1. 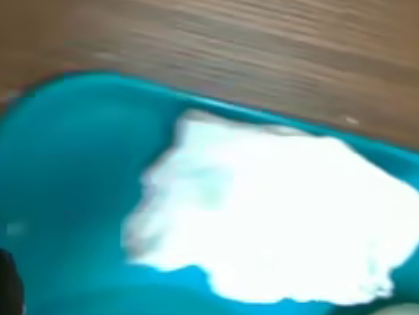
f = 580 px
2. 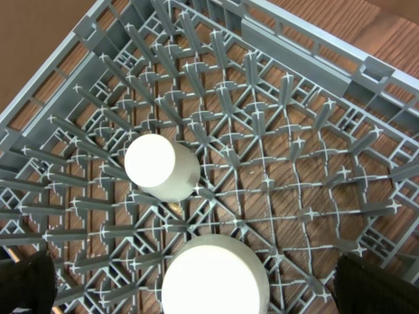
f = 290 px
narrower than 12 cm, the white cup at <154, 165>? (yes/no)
yes
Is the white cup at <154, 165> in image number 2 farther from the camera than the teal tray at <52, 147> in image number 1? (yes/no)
yes
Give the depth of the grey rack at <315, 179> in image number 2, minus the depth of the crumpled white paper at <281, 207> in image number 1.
9.8 cm
